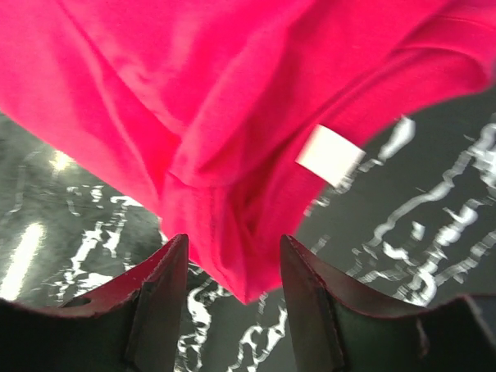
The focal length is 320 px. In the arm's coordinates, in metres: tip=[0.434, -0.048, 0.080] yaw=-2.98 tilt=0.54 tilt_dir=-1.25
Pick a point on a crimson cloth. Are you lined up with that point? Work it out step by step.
Crimson cloth: pixel (190, 102)
Going straight down, the gripper lands at: (242, 202)
Gap right in the picture ≈ -0.028 m
Gap up in the picture ≈ 0.059 m
Picture right, in the arm's axes = (cos(yaw), sin(yaw)) = (cos(-2.98), sin(-2.98)) = (-0.987, -0.161)
Picture up, in the arm's axes = (-sin(yaw), cos(yaw)) = (0.161, -0.987)
Move = gap right × picture right + gap up × picture up = -0.028 × (-0.987, -0.161) + 0.059 × (0.161, -0.987) = (0.037, -0.054) m
New position = tip + move = (0.434, -0.048) + (0.037, -0.054) = (0.471, -0.102) m
Distance to move = √(0.037² + (-0.054)²) = 0.065 m
Lined up (within 0.02 m)? 0.065 ≥ 0.02, so no
